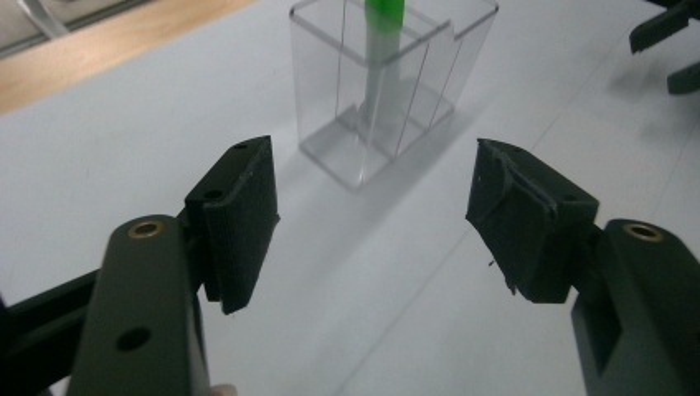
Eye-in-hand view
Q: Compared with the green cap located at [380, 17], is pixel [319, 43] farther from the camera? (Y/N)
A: N
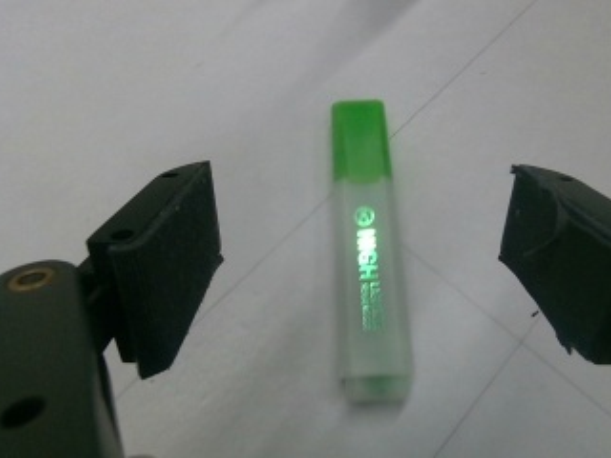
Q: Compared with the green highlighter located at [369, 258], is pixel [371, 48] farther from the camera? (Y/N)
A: Y
